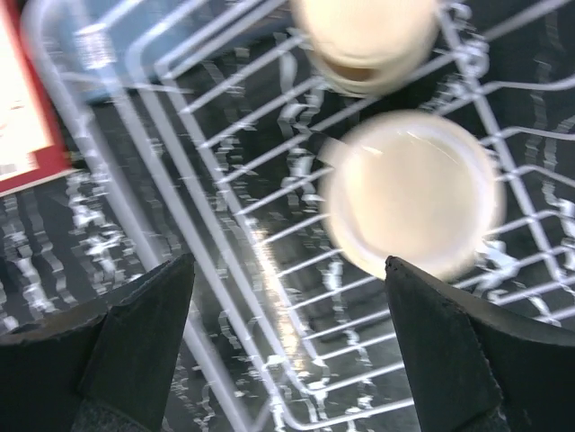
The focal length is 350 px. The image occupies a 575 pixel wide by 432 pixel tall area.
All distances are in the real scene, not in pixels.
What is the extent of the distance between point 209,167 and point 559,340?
0.278m

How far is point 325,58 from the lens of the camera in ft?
0.556

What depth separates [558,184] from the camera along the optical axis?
0.248 m

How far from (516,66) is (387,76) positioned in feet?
0.383

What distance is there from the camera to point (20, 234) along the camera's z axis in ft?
1.199

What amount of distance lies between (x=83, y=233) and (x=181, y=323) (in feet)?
0.891

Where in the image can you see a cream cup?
[413, 207]

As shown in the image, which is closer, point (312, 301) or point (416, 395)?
point (416, 395)

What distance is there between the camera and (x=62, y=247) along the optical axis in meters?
0.356

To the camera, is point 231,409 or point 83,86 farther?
point 231,409

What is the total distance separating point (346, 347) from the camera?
0.307 metres

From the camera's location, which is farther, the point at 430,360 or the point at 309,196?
the point at 309,196

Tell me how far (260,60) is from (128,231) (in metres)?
0.198

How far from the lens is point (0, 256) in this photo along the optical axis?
377 millimetres

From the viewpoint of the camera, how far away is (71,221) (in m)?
0.347

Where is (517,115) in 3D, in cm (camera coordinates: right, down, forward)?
(16.0, -7.3, 24.6)

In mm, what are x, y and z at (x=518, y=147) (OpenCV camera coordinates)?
(163, -52, 249)

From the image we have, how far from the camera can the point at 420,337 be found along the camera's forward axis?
0.359 feet
